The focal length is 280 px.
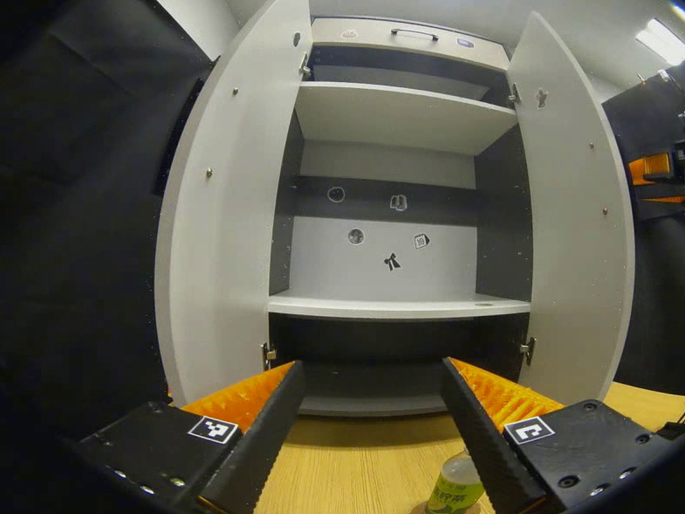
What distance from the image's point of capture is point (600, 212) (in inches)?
9.89

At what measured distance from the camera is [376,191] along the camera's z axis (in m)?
0.66

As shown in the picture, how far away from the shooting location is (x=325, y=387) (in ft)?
1.63

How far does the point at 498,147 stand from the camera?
52.9 centimetres

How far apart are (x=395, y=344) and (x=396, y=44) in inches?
31.24

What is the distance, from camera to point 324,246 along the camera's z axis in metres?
0.67

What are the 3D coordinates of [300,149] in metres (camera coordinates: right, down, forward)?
(-0.106, -0.284, 0.621)

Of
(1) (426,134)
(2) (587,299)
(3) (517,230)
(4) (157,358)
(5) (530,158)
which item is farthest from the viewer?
(4) (157,358)

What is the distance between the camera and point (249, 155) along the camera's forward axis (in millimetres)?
267

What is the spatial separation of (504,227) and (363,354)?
1.574 feet

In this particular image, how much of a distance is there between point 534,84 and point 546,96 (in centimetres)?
5.3

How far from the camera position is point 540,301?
1.267 ft

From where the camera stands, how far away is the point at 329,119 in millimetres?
546

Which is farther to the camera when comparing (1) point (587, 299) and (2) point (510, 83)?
(2) point (510, 83)

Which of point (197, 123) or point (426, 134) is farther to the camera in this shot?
point (426, 134)

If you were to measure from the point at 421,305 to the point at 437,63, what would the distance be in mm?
580

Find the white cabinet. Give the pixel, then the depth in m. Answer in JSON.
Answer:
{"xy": [393, 306], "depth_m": 0.440}

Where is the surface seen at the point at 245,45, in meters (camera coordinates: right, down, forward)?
(-0.099, -0.211, 0.173)

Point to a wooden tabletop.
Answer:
(350, 472)
